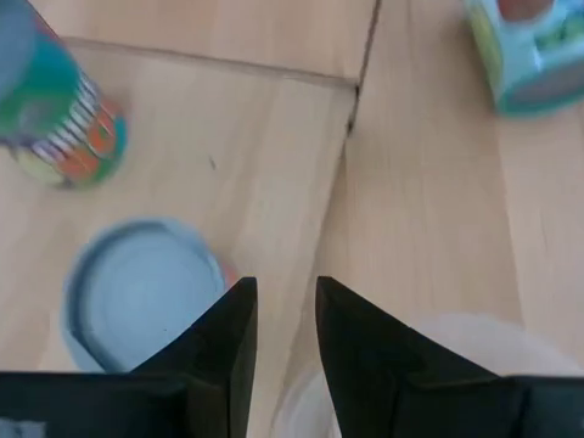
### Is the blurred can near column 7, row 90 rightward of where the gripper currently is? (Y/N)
N

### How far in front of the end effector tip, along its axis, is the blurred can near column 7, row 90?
approximately 6.1 centimeters

